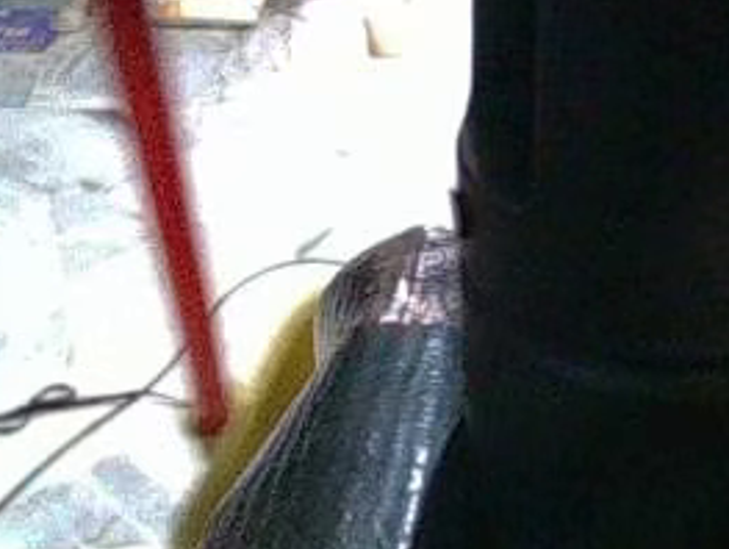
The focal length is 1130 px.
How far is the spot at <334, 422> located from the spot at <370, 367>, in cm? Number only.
0.5
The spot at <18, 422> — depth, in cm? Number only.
127.7
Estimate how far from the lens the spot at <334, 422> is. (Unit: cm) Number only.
6.7
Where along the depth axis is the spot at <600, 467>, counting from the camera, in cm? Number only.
5.8
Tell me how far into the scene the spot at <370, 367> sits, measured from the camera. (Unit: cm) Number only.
7.0
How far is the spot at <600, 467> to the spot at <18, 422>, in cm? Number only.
128.4
